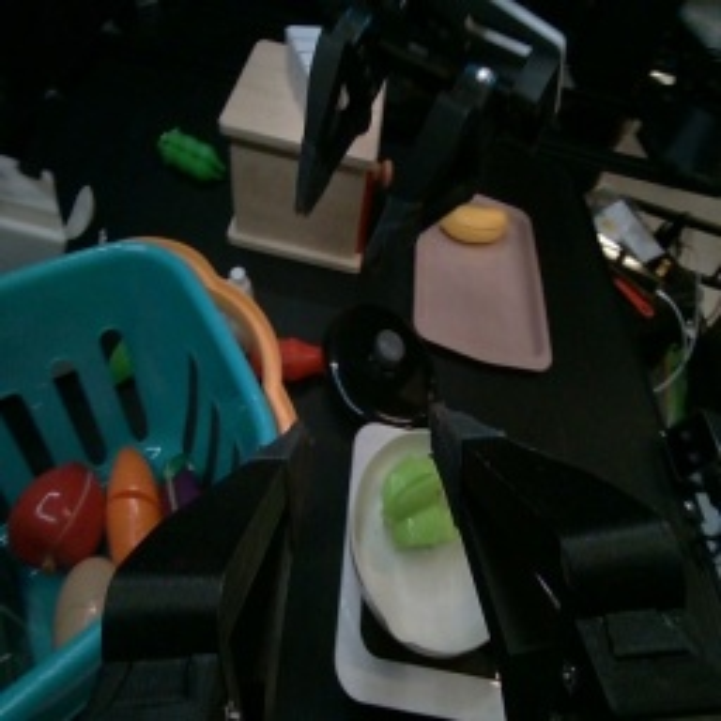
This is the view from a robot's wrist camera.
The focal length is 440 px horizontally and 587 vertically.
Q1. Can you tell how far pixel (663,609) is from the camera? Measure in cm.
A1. Around 7.1 cm.

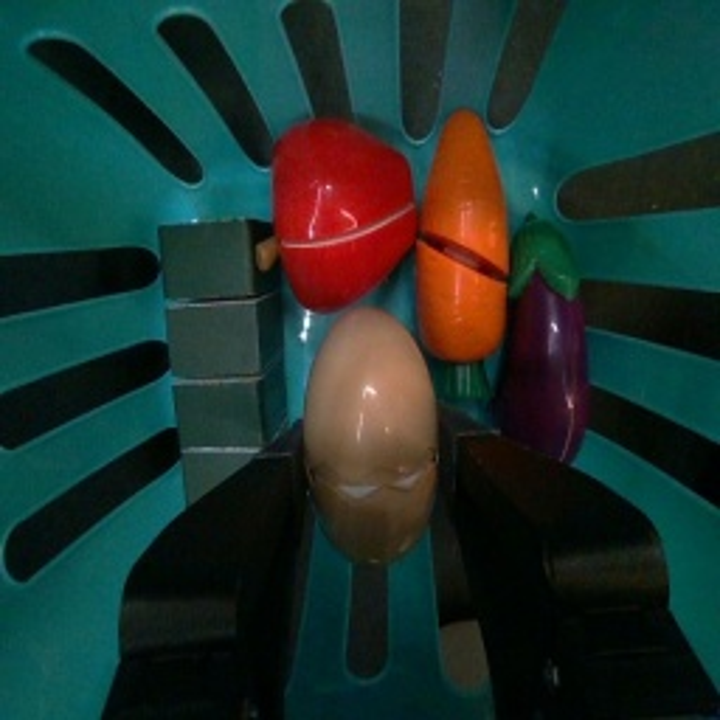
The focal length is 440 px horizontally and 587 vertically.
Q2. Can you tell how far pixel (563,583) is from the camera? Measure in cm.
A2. Around 7.1 cm.

